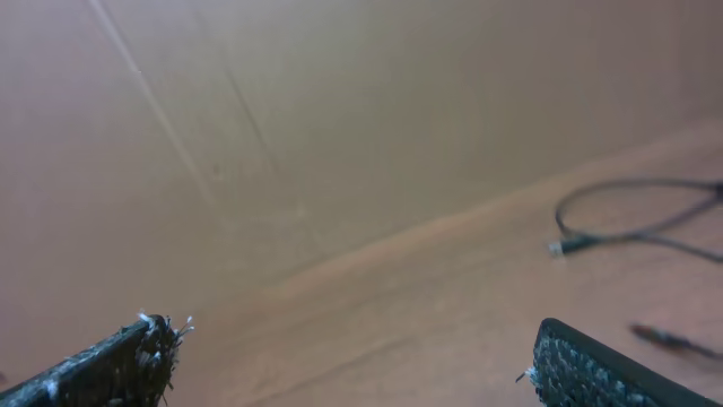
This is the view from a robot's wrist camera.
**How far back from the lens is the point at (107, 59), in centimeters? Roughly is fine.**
56 cm

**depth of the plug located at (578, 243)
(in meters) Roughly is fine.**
0.40 m

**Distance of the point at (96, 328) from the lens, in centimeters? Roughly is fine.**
76 cm

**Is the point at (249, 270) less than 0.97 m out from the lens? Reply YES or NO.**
YES

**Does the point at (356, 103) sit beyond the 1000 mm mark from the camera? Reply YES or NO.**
NO

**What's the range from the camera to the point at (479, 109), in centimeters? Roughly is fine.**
56 cm

